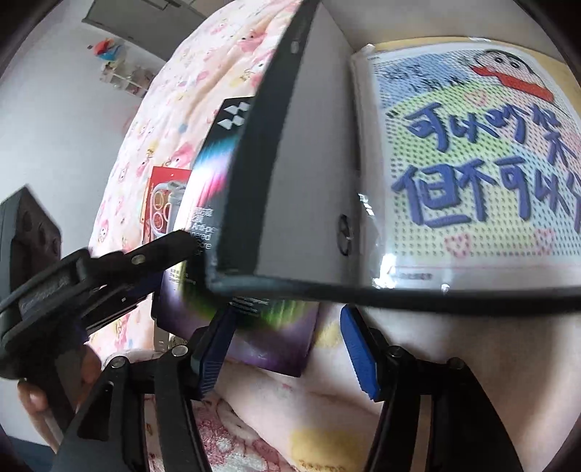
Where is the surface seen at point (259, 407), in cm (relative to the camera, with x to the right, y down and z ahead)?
(-1.9, 10.9, 12.4)

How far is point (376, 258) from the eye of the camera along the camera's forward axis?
0.09 meters

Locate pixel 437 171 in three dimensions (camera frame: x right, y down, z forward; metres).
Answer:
(0.068, -0.035, 0.081)

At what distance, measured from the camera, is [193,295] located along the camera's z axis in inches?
4.96

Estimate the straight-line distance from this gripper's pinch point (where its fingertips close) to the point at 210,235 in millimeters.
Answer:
65

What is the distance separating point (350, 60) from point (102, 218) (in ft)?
2.59

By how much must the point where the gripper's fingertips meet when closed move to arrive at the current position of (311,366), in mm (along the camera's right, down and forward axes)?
(12, 31, -15)

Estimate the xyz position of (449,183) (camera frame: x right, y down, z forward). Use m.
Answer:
(0.071, -0.028, 0.077)

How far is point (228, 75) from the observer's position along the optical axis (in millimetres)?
294

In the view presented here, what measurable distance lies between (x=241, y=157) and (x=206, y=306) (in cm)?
10.1

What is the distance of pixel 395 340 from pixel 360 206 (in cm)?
6.7

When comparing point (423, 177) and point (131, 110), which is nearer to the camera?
point (423, 177)

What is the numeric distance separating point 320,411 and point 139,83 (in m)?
2.71

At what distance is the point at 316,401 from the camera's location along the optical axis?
10.5 centimetres

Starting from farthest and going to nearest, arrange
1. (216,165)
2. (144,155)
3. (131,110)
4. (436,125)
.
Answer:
(131,110), (144,155), (216,165), (436,125)

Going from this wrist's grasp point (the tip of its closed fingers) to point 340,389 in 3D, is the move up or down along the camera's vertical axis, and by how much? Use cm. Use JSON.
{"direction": "down", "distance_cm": 3.9}

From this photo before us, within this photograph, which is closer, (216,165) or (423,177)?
(423,177)

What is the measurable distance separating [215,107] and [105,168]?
204.7cm

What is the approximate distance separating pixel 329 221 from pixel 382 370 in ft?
0.20

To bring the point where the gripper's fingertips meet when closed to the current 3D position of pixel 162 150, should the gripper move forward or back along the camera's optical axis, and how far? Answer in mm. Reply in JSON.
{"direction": "forward", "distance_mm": 231}

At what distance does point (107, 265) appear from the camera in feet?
0.26

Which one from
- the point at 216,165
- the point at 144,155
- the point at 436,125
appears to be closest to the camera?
the point at 436,125

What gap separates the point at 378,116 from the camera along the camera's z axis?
103 mm

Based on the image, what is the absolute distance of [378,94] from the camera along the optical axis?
10.5cm

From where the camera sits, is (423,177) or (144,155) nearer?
(423,177)

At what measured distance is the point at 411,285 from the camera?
3.19 inches

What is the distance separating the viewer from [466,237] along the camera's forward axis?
7.0cm
